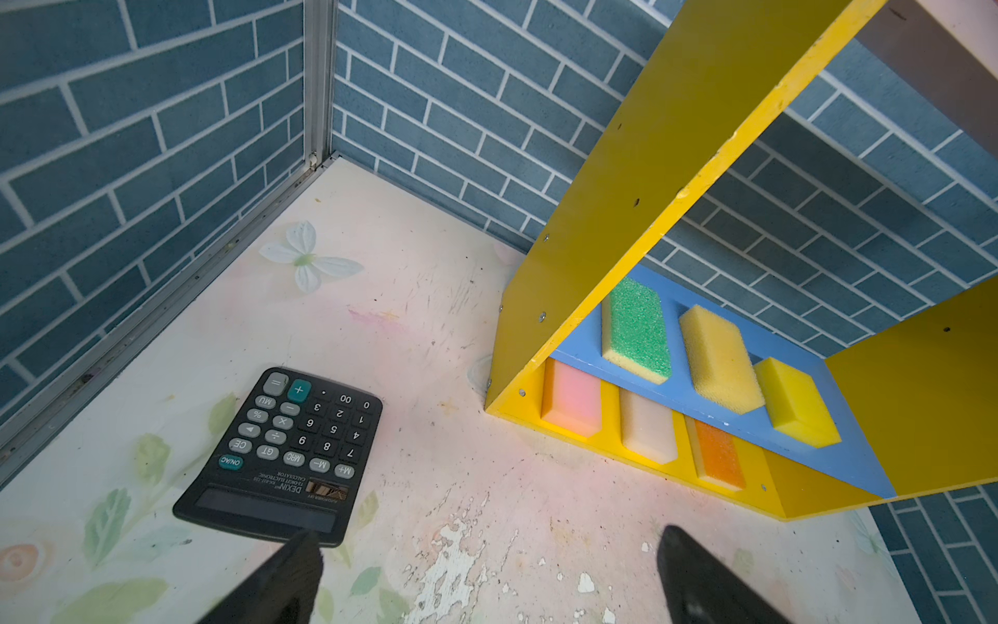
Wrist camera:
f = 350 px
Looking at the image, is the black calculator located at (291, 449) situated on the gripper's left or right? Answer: Left.
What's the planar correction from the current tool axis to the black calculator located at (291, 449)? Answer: Left: 169 millimetres, then down: 131 millimetres.
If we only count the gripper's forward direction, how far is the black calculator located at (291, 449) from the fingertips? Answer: Around 179 millimetres.
